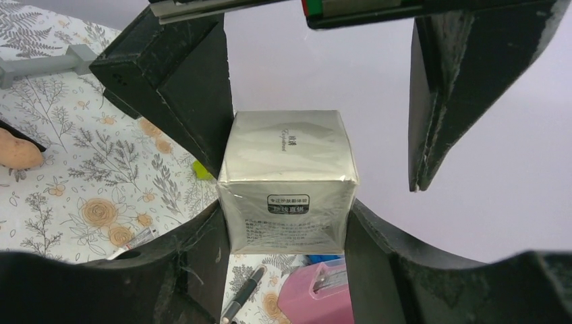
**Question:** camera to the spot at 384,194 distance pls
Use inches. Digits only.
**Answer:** 22.0

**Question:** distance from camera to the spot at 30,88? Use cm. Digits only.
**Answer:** 39.1

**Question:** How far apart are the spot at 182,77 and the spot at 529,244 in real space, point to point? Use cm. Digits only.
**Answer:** 55.9

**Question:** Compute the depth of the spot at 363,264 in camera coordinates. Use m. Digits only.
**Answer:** 0.099

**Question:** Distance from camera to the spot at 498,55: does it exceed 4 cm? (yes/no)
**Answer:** Yes.

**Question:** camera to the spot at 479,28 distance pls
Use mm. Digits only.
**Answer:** 70

